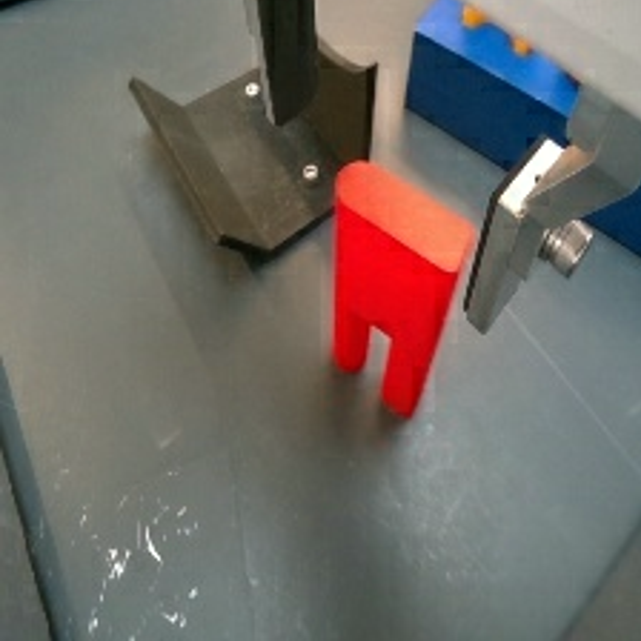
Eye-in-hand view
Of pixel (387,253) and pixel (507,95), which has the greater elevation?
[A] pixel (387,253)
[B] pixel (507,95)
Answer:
[A]
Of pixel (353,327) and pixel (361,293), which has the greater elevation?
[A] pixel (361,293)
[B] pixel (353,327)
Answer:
[A]
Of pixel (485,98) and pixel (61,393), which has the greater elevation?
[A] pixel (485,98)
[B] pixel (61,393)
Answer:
[A]
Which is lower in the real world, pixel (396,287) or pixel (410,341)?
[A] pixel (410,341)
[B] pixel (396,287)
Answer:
[A]
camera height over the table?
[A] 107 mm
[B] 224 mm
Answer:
[B]
